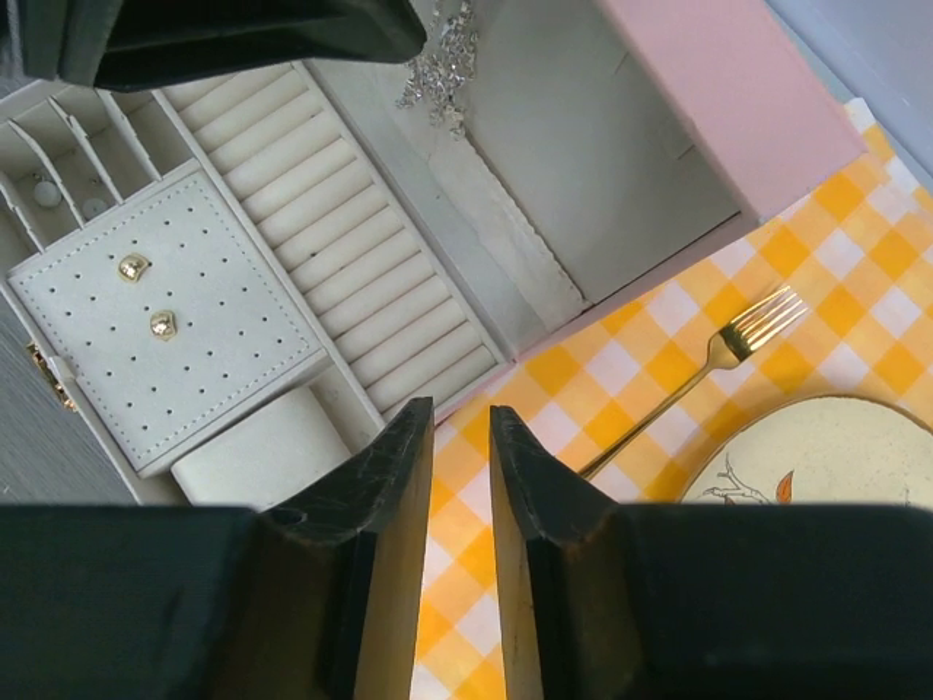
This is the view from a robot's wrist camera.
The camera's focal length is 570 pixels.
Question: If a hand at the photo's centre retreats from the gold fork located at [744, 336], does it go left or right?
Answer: left

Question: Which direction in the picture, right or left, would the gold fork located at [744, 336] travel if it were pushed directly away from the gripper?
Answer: right

